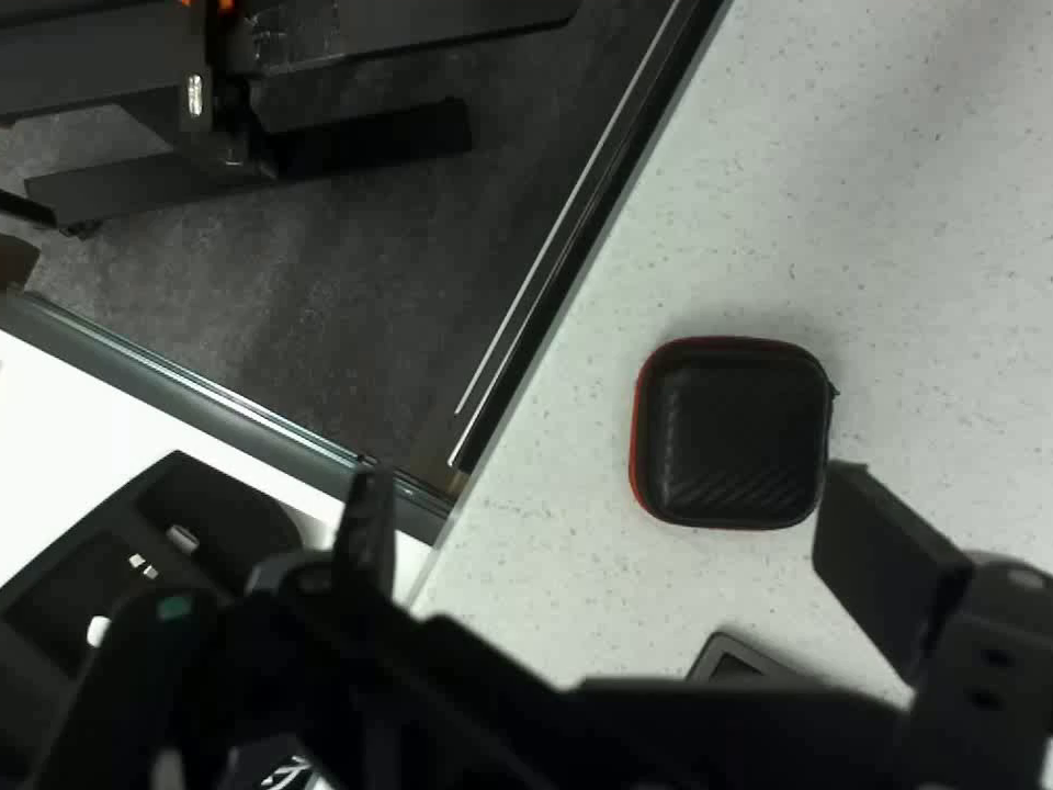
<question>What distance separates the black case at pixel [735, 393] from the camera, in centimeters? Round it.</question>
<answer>29</answer>
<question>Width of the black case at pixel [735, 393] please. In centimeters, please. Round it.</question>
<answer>7</answer>
